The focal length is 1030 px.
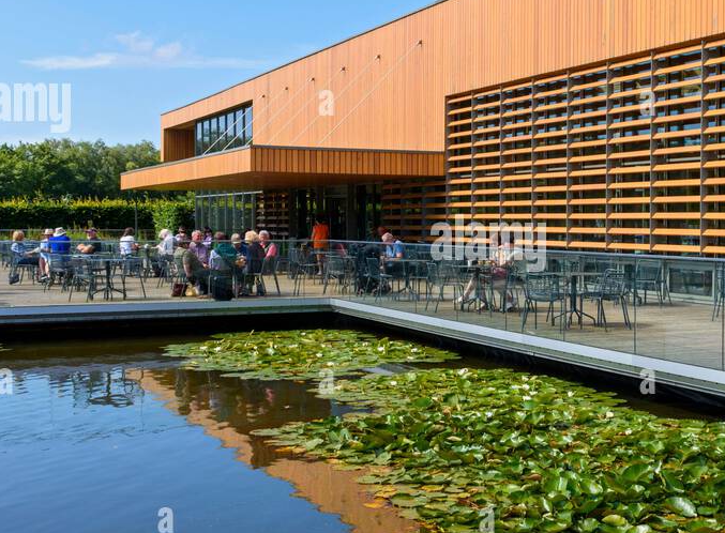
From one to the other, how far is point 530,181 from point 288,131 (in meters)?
14.8

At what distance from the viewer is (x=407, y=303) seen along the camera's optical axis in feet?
54.3

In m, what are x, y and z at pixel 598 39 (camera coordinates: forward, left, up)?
(19.05, -4.41, 4.27)

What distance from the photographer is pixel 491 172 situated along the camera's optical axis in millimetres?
23069

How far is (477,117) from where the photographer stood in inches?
928

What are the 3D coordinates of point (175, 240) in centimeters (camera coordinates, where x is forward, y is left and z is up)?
(2163, 377, 53)

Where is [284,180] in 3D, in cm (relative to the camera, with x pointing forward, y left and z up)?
(2901, 212, 237)

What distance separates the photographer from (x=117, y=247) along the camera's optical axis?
932 inches

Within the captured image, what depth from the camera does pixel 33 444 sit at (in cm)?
970

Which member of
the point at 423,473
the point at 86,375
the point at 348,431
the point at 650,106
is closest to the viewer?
the point at 423,473

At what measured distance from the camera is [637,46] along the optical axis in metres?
17.9

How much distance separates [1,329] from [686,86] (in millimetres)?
12060

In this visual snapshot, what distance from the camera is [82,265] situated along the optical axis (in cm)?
1849

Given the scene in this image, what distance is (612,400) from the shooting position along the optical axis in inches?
427

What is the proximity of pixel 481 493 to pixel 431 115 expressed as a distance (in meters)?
19.0

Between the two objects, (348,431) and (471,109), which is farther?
(471,109)

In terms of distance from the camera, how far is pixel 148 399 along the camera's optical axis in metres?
12.0

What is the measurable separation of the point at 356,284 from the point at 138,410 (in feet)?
25.3

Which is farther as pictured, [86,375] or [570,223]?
[570,223]

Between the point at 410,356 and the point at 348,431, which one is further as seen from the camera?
the point at 410,356

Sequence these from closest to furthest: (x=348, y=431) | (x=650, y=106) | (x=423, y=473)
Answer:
(x=423, y=473)
(x=348, y=431)
(x=650, y=106)

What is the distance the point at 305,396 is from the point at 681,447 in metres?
4.86

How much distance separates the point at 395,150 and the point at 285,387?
46.0 feet
